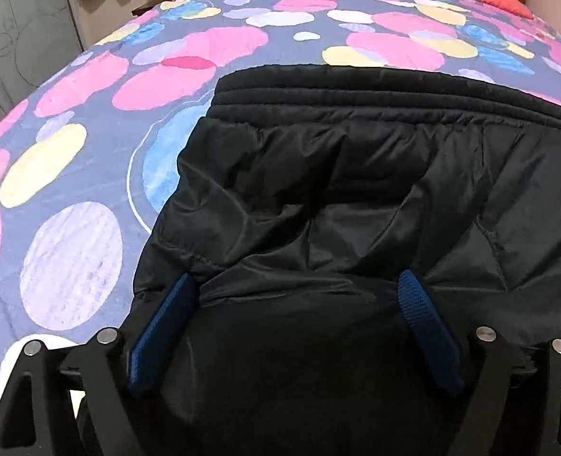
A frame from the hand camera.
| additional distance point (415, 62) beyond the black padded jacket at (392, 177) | 137 millimeters. |
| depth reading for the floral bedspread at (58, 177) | 167 millimeters. |
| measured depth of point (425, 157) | 107 millimeters. |
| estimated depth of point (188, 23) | 378 millimeters. |
